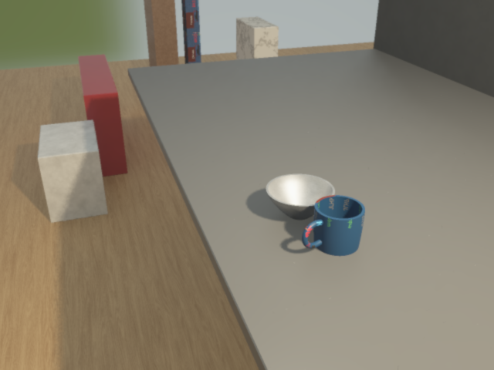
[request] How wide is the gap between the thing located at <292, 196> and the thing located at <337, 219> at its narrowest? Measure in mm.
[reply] 9
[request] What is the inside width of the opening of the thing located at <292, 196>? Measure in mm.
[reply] 125
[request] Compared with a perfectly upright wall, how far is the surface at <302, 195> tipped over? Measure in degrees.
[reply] 42
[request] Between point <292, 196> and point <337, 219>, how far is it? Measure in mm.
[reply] 199
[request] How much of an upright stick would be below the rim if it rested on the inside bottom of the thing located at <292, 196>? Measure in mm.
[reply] 54
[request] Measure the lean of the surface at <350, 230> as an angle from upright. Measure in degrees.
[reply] 1
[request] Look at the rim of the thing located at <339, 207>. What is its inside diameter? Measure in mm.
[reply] 78
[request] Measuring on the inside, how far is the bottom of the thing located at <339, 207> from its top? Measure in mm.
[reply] 70
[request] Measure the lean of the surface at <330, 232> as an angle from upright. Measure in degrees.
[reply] 2
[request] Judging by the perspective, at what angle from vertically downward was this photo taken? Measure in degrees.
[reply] 62
